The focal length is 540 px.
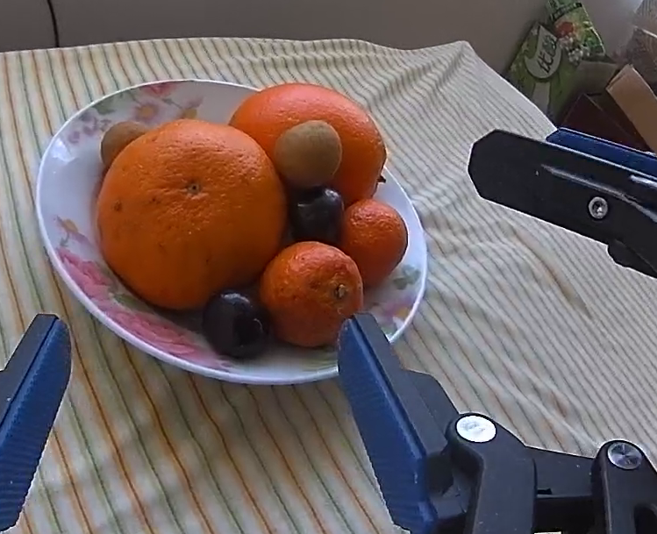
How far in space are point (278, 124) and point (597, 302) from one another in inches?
10.05

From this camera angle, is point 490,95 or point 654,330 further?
point 490,95

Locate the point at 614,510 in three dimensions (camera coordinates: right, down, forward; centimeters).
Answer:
(4.3, 3.6, 6.5)

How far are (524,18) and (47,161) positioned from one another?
2.802 ft

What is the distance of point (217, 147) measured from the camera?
18.9 centimetres

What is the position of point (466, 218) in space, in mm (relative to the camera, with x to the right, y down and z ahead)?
(90, -29, 341)

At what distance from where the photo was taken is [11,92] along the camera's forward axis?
0.261 metres

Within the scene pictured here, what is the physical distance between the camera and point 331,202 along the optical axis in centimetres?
21.4

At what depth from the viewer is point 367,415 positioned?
0.327ft

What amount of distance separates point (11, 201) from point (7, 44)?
0.318 m

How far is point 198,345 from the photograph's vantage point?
0.615 feet

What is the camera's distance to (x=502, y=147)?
0.136m

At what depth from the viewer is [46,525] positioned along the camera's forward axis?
145 mm

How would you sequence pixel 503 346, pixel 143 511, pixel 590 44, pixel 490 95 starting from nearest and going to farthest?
pixel 143 511 → pixel 503 346 → pixel 490 95 → pixel 590 44

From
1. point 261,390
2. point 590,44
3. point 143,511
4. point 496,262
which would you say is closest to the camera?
point 143,511

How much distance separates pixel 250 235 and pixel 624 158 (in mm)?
127

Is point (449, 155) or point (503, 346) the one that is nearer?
point (503, 346)

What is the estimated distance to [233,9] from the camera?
537mm

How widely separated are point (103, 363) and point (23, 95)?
178 mm

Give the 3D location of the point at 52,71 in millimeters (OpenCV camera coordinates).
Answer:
(-169, -120, 286)

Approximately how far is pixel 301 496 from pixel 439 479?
0.127 m

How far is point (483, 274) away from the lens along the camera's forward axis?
311 mm

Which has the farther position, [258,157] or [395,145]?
[395,145]
